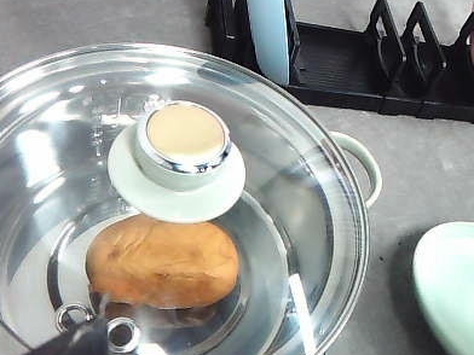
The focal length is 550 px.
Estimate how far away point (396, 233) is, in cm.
53.8
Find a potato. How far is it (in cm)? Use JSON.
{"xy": [145, 260], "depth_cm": 33.5}
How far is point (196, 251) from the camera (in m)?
0.35
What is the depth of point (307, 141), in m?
0.39
